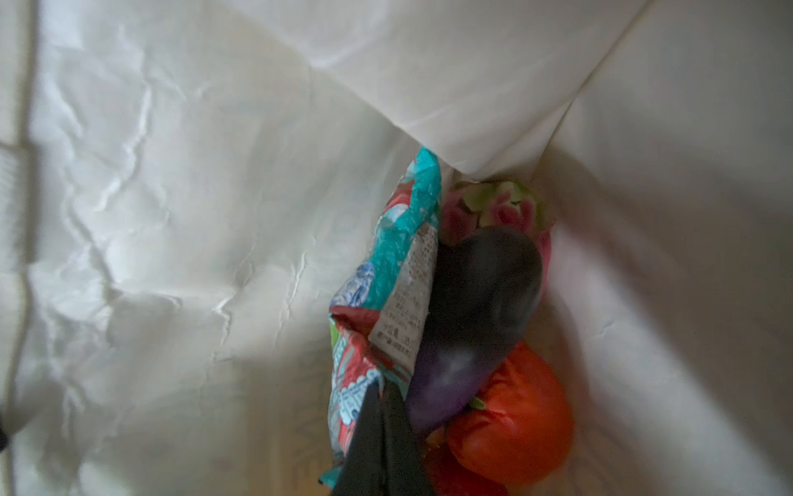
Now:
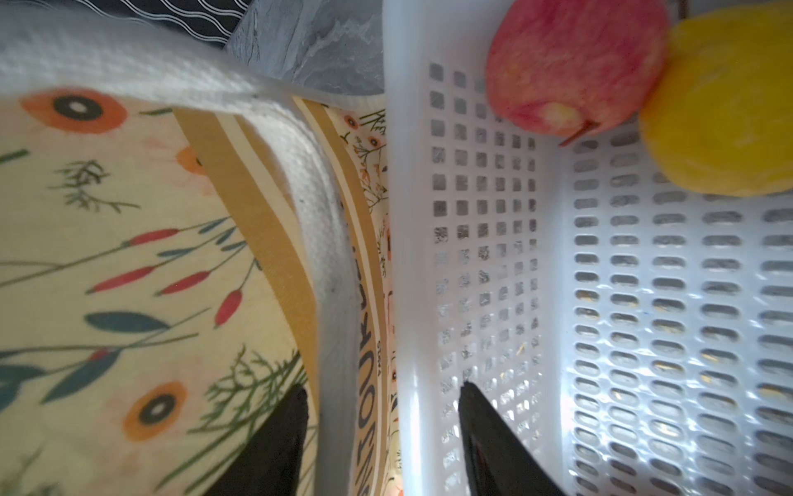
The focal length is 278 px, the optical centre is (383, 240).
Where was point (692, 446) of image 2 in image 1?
out of view
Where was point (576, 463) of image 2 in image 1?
out of view
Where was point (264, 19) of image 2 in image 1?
out of view
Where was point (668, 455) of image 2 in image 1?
out of view
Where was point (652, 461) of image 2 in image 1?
out of view
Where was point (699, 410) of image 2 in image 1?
out of view
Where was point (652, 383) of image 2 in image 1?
out of view
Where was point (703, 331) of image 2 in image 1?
out of view
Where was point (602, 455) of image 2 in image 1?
out of view
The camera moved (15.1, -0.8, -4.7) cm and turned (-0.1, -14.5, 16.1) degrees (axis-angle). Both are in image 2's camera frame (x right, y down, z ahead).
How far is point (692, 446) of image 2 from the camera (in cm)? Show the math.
In image 1: out of view, so can't triangulate
Depth by eye ≈ 13.1 cm
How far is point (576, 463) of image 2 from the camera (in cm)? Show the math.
In image 1: out of view, so can't triangulate
Depth by eye ≈ 16.5 cm
